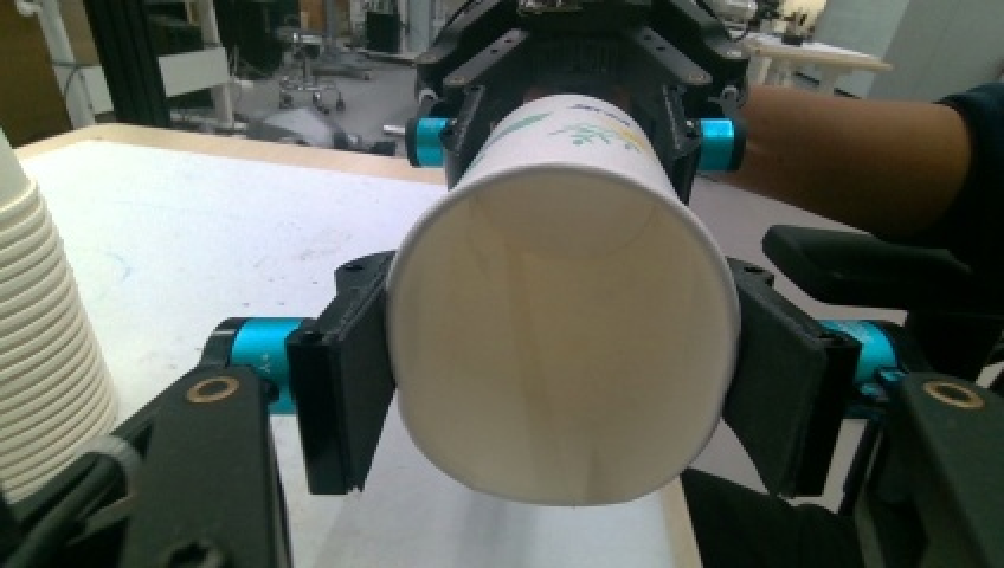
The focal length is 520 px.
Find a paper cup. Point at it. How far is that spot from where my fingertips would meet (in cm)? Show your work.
Where the fingertips would meet: pixel (545, 317), depth ≈ 11.4 cm
Paper cup: pixel (562, 304), depth ≈ 8.7 cm
Forward = object depth - fingertip depth = 8.7 - 11.4 = -2.7 cm
Right of the fingertips ≈ 0.1 cm
Down from the fingertips ≈ -0.4 cm
Straight-line distance = √(forward² + right² + down²) = √((-2.7)² + 0.1² + (-0.4)²) = 2.7 cm
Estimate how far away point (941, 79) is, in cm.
327.0
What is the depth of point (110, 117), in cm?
181.6
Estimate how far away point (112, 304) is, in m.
0.281
